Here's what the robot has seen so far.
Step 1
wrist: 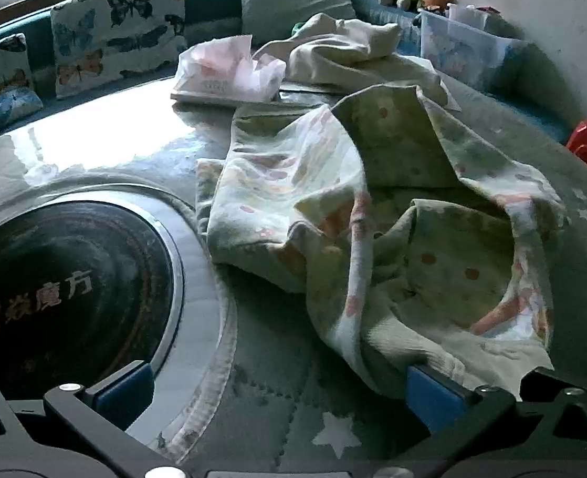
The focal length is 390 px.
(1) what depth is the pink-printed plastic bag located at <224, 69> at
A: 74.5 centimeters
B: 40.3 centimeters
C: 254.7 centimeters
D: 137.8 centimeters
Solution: B: 40.3 centimeters
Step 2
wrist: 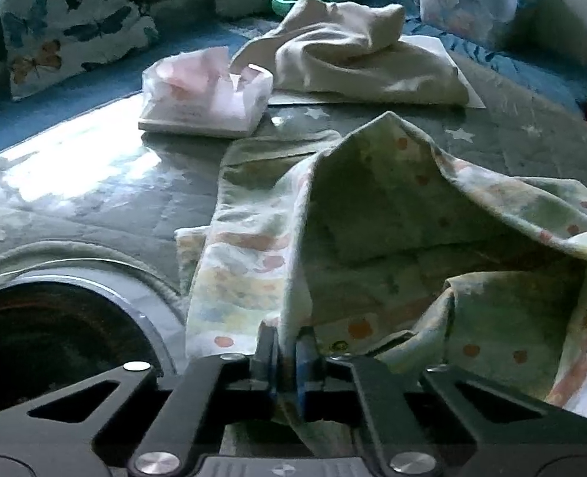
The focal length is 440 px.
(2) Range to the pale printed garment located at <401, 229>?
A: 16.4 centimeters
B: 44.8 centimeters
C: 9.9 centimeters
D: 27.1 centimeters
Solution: D: 27.1 centimeters
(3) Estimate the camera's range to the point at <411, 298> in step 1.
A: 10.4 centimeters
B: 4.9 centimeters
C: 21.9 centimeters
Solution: C: 21.9 centimeters
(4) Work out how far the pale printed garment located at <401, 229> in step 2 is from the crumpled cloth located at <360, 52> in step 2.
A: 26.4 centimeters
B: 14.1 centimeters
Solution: A: 26.4 centimeters
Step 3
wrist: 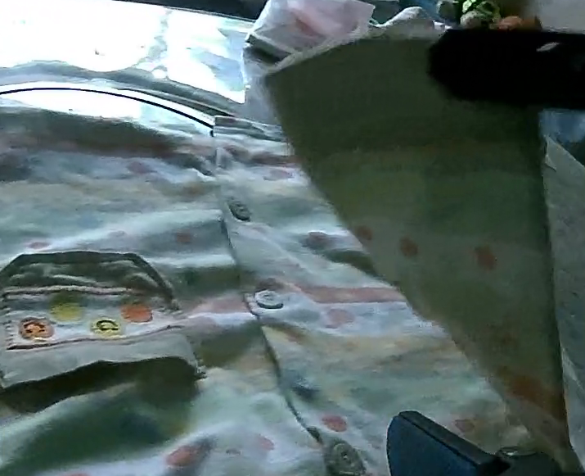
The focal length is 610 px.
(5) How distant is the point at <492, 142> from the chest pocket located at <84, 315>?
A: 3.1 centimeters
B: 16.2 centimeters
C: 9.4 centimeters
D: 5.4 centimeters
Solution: B: 16.2 centimeters
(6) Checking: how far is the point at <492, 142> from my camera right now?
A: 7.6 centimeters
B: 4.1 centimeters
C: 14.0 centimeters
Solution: C: 14.0 centimeters
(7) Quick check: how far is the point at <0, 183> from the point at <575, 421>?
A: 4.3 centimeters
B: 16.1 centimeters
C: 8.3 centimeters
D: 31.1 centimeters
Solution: D: 31.1 centimeters
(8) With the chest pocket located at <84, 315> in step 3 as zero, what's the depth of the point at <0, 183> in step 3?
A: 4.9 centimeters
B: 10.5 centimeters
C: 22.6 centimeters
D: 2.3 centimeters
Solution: A: 4.9 centimeters
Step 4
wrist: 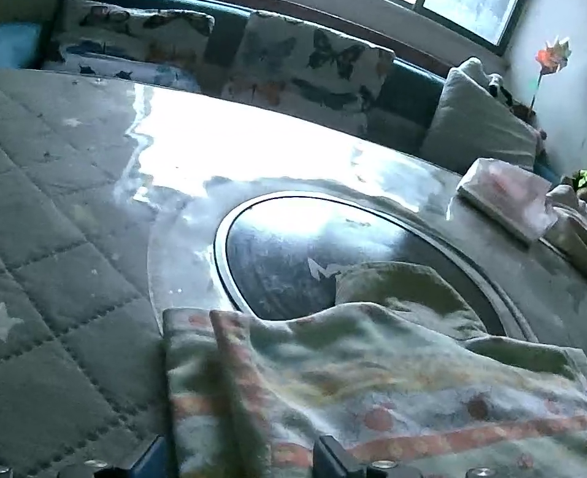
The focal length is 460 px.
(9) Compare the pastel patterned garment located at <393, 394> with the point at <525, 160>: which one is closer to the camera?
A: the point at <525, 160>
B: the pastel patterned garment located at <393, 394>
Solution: B: the pastel patterned garment located at <393, 394>
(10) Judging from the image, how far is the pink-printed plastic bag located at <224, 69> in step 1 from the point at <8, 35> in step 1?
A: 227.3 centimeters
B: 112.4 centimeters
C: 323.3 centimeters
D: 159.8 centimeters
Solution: D: 159.8 centimeters
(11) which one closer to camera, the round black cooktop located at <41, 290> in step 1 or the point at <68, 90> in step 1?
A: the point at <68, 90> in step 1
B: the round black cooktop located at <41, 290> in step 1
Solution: B: the round black cooktop located at <41, 290> in step 1
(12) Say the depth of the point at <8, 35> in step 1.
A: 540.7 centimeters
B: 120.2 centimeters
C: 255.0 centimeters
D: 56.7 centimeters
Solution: B: 120.2 centimeters
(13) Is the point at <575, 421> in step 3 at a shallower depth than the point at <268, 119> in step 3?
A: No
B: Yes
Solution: B: Yes
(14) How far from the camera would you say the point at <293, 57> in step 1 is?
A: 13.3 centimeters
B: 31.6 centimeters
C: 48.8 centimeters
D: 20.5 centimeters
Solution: C: 48.8 centimeters
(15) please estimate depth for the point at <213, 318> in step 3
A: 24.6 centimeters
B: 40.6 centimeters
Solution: A: 24.6 centimeters
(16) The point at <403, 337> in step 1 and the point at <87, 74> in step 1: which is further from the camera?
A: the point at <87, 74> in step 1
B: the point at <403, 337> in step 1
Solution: A: the point at <87, 74> in step 1
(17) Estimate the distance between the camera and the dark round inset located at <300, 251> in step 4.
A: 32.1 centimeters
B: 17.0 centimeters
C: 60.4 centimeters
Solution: A: 32.1 centimeters
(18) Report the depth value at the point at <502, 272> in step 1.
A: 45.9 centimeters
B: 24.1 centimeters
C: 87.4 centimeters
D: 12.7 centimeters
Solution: B: 24.1 centimeters
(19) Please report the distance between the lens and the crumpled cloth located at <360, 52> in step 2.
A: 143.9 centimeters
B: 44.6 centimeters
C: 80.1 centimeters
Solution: B: 44.6 centimeters
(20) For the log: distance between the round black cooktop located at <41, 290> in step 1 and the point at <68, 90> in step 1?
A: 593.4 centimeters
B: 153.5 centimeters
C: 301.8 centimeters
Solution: B: 153.5 centimeters
